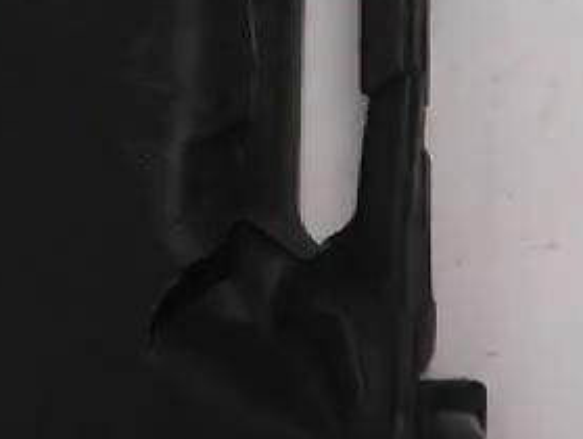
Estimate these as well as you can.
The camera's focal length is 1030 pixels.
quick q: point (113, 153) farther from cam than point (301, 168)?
no
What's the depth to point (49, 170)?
0.252 metres
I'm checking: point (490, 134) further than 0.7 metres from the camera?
no
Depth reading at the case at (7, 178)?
0.256 metres
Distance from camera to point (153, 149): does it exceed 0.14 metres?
yes
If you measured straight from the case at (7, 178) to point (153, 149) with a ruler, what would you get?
0.039 metres
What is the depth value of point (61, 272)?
0.251 metres
